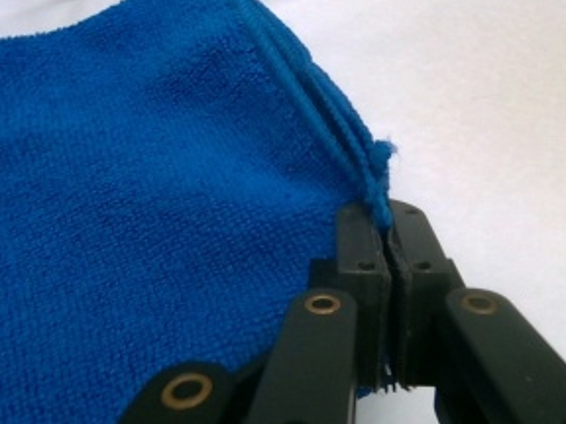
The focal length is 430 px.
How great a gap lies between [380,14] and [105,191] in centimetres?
16.3

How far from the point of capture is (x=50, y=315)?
0.104 metres

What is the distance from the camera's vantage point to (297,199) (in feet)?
0.359

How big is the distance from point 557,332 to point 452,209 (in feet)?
0.195

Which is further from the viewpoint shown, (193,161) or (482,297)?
(193,161)

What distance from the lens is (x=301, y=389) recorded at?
5.4 centimetres

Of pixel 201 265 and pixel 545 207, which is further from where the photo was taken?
pixel 545 207

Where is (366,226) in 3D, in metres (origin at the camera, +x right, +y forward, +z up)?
(0.018, 0.092, -0.003)

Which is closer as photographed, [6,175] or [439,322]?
[439,322]

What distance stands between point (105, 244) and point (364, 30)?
15.8cm

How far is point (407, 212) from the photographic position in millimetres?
95

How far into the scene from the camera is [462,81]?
0.197 m

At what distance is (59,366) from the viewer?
9.9 centimetres

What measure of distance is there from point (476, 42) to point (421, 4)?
0.117 feet

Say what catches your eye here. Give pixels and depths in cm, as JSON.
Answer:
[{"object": "blue cloth", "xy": [111, 222], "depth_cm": 11.7}]

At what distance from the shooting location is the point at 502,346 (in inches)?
2.27

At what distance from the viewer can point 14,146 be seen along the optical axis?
0.410 ft

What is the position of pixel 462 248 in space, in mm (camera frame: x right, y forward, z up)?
(69, 158, -14)
